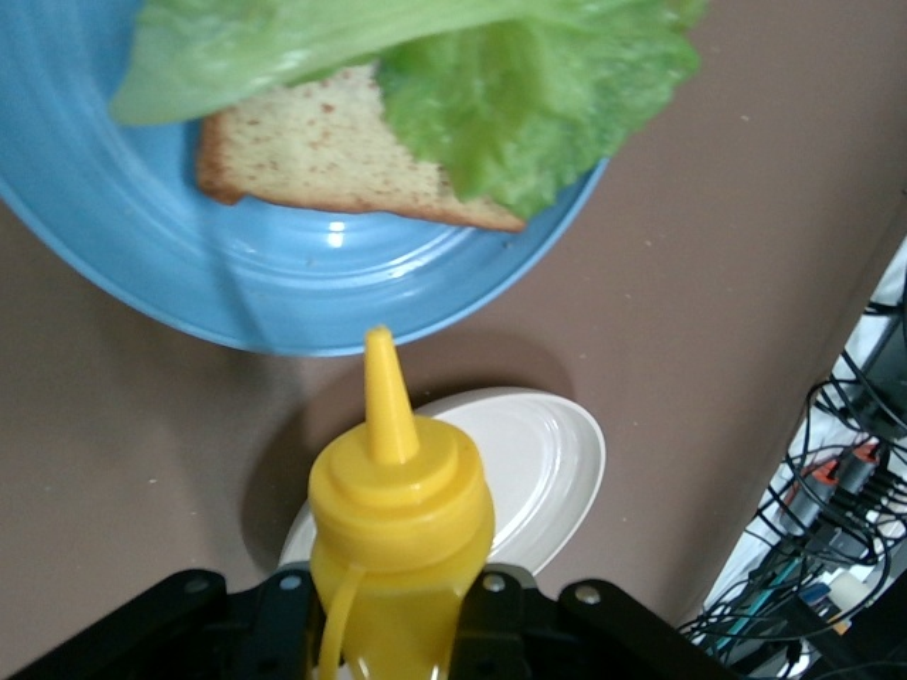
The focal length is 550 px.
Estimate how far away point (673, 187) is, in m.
0.274
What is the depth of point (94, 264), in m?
0.149
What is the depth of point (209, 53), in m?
0.098
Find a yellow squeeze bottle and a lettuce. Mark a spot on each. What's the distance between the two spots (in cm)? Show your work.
Yellow squeeze bottle: pixel (398, 489), depth ≈ 10.6 cm
Lettuce: pixel (515, 92), depth ≈ 15.1 cm
Offset across the image ≈ 10.1 cm
Depth offset = 15.1 - 10.6 = 4.5 cm
Straight-line distance = √(offset across the image² + depth offset²) = √(10.1² + 4.5²) = 11.1 cm
